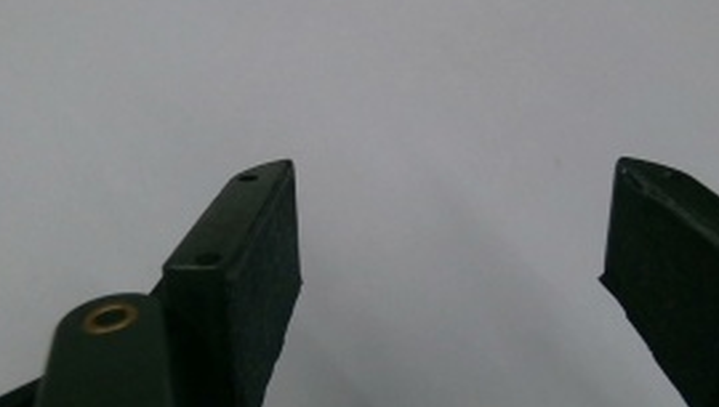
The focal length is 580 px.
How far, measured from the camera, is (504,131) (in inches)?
8.15

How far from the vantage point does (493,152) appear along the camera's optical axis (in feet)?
0.66

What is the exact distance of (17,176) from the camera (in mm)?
160

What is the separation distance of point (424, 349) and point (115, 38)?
138mm

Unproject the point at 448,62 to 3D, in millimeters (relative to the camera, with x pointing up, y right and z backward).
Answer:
(55, 35, -219)

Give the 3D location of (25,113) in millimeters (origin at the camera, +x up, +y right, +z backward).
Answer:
(26, -94, -170)

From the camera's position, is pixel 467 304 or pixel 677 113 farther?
pixel 677 113

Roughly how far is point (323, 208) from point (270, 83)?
0.05 meters

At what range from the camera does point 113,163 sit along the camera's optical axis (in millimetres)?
168

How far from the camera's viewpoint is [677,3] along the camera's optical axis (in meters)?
0.28

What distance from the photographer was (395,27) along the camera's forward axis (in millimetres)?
222

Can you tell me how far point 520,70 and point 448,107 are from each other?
4.2 centimetres

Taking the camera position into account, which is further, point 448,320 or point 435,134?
point 435,134

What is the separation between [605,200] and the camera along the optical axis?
20.1cm

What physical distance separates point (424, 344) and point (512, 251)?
4.4 cm

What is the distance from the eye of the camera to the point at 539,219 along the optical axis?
0.19 metres

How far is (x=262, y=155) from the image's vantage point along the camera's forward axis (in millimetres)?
179

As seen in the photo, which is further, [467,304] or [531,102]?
[531,102]

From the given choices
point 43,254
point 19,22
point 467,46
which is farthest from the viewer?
point 467,46

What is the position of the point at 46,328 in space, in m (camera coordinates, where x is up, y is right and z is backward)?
(-0.029, -0.073, -0.143)

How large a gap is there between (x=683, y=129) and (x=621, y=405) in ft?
0.42

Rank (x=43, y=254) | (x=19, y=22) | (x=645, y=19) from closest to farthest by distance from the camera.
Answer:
1. (x=43, y=254)
2. (x=19, y=22)
3. (x=645, y=19)
